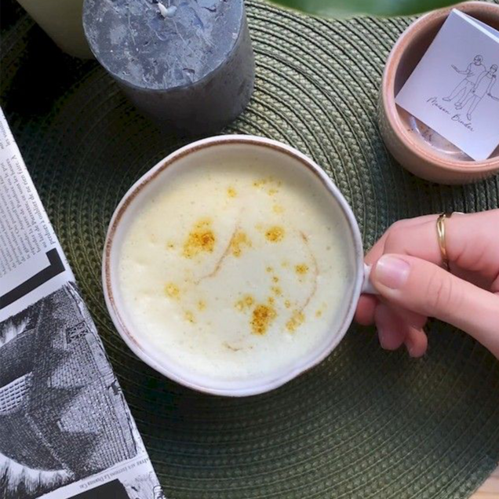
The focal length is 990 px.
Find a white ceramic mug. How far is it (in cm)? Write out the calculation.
Pixel: (152, 187)
Edge pixels: (105, 297), (352, 215)
Span in the image = sqrt((352 - 105)^2 + (297 - 215)^2) = 260 px
Real span ≈ 9.0 cm
Depth = focal length * real span / span in the image = 990 * 9.0 / 260 = 34.3 cm
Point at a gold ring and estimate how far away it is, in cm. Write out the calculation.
Pixel: (443, 238)
Edge pixels: (442, 213), (446, 270)
Span in the image = sqrt((446 - 442)^2 + (270 - 213)^2) = 57 px
Real span ≈ 2.1 cm
Depth = focal length * real span / span in the image = 990 * 2.1 / 57 = 36.5 cm
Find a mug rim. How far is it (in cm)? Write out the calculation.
Pixel: (161, 169)
Edge pixels: (116, 327), (342, 195)
Span in the image = sqrt((342 - 116)^2 + (327 - 195)^2) = 262 px
Real span ≈ 9.0 cm
Depth = focal length * real span / span in the image = 990 * 9.0 / 262 = 34.0 cm
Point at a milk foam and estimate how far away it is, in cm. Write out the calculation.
Pixel: (237, 270)
Edge pixels: (121, 290), (347, 249)
Span in the image = sqrt((347 - 121)^2 + (290 - 249)^2) = 230 px
Real span ≈ 8.1 cm
Depth = focal length * real span / span in the image = 990 * 8.1 / 230 = 34.9 cm
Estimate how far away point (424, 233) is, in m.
0.374
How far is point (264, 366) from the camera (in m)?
0.350
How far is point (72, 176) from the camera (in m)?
0.400
